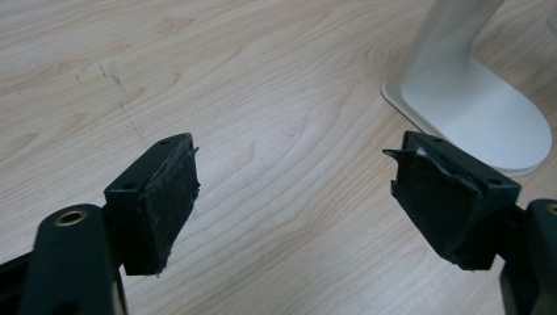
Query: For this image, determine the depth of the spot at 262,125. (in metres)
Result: 0.231
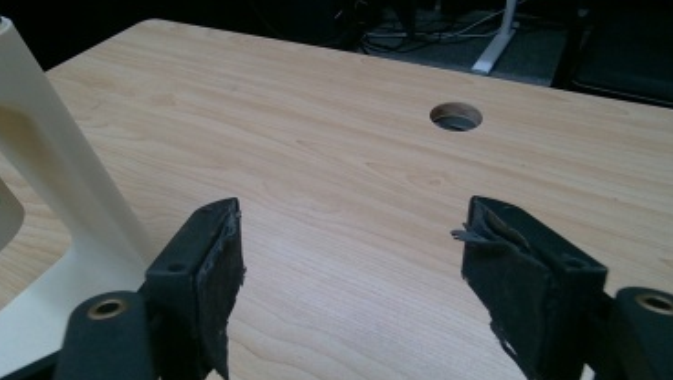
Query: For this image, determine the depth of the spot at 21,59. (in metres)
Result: 0.148
